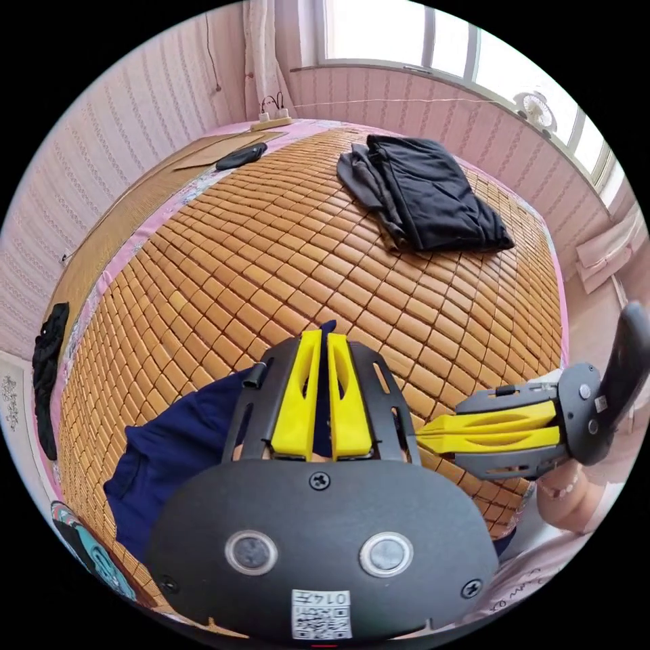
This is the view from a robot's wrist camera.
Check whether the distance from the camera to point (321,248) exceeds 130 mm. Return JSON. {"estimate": true}
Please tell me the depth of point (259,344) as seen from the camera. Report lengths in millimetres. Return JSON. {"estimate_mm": 234}
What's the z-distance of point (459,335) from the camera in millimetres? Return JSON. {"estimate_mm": 228}
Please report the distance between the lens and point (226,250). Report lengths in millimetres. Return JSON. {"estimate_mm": 292}
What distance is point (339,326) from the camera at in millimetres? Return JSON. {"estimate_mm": 240}
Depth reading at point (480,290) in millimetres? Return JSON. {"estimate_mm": 253}
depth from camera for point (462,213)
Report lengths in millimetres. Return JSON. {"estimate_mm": 251}
